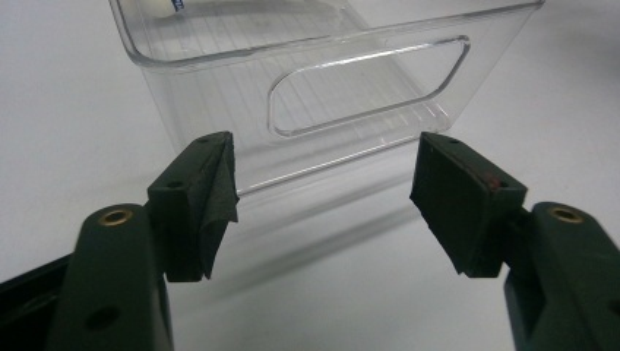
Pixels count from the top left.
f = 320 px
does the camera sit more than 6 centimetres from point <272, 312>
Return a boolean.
true
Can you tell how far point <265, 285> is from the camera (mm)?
Point <265, 285> sits about 132 millimetres away.
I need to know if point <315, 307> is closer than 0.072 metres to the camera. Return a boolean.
false
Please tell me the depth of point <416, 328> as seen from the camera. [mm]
It's roughly 130 millimetres from the lens.
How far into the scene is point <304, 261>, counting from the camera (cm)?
Approximately 14.0 centimetres.
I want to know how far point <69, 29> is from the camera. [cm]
The depth is 20.5 centimetres.
